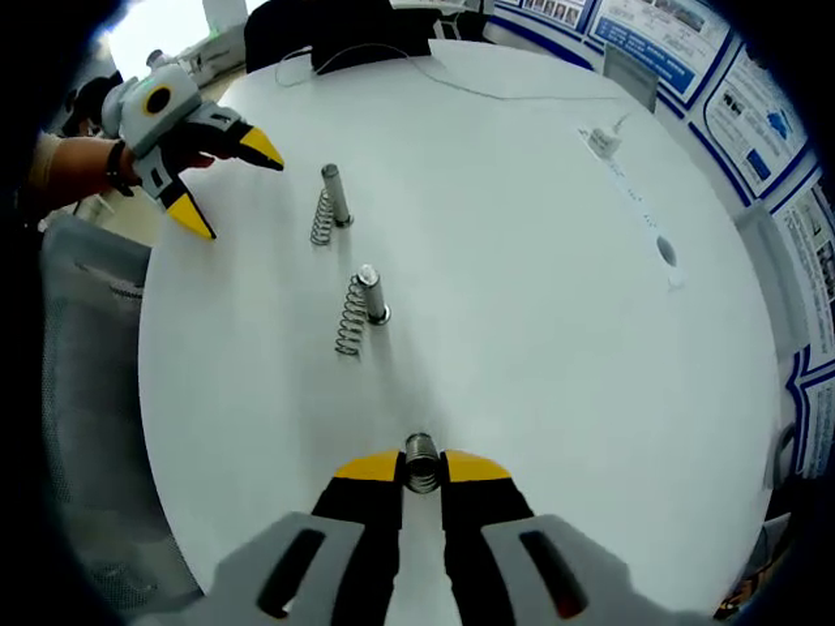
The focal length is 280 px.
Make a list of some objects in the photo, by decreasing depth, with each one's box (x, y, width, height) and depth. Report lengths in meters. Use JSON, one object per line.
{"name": "white plug", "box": [588, 128, 33, 31], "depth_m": 0.246}
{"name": "metal pin", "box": [357, 265, 33, 60], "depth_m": 0.163}
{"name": "metal pin", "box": [321, 163, 33, 65], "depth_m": 0.150}

